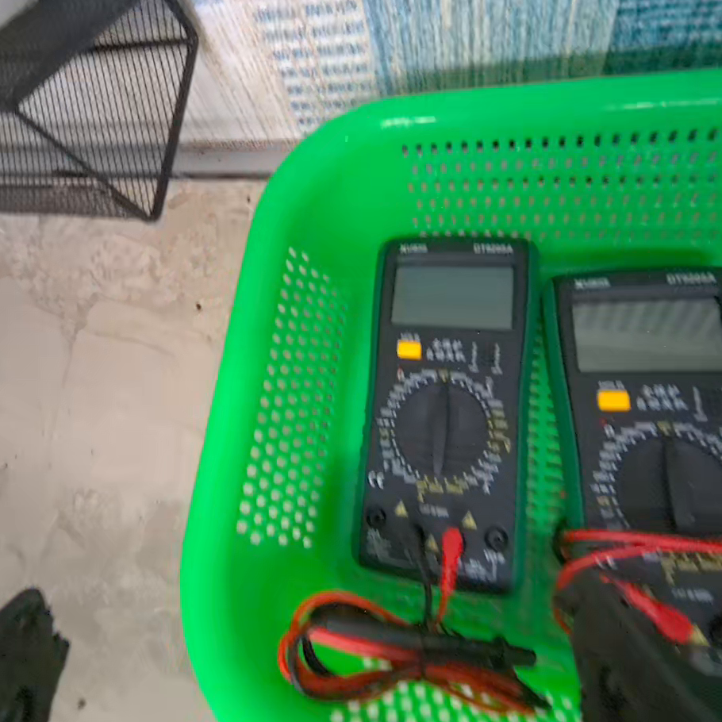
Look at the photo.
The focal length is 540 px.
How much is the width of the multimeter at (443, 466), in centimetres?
About 7.5 centimetres
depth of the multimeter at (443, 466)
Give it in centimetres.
About 26.0 centimetres
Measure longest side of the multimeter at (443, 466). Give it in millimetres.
About 162 millimetres
